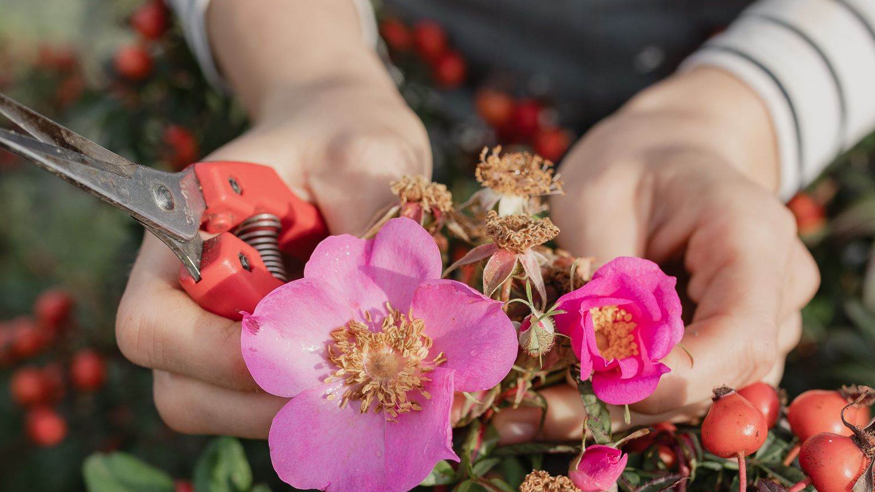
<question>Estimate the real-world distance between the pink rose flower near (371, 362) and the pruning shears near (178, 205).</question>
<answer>About 6.6 centimeters apart.</answer>
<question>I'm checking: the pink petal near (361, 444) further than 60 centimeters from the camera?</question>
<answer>no</answer>
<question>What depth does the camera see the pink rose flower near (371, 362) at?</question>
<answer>I'd estimate 27.1 centimeters.</answer>
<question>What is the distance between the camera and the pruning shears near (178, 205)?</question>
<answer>27.9 centimeters, roughly.</answer>
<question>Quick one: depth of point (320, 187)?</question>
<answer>The camera is 31.4 centimeters from point (320, 187).</answer>
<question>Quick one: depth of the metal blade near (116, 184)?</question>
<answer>26.7 centimeters or so.</answer>
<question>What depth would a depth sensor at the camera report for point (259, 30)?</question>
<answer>37.9 centimeters.</answer>
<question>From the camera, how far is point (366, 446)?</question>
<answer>It's about 26.5 centimeters away.</answer>
